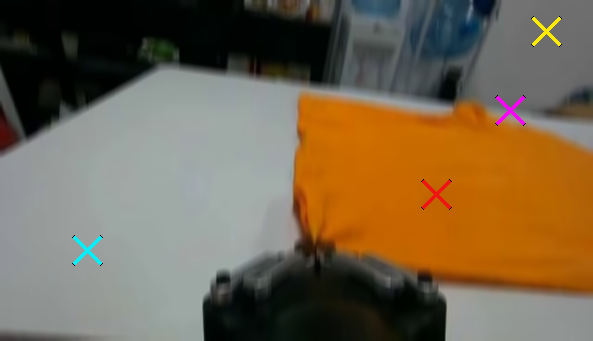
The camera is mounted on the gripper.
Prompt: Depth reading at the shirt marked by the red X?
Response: 1.1 ft from the camera.

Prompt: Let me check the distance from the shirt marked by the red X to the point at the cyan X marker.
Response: Looks like 1.1 ft.

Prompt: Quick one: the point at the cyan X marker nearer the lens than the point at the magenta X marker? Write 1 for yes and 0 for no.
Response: 1

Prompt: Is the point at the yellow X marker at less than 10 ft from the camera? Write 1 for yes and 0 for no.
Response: 1

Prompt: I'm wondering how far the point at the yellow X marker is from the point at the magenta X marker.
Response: 1.7 ft or so.

